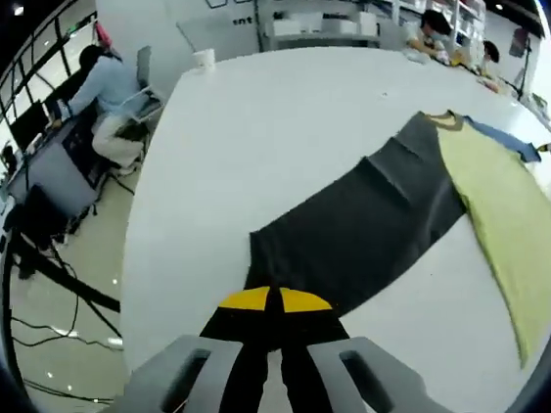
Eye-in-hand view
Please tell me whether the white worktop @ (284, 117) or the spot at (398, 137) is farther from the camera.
the white worktop @ (284, 117)

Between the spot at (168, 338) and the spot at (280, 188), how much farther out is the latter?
3.5 inches

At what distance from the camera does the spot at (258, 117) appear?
12.7 inches

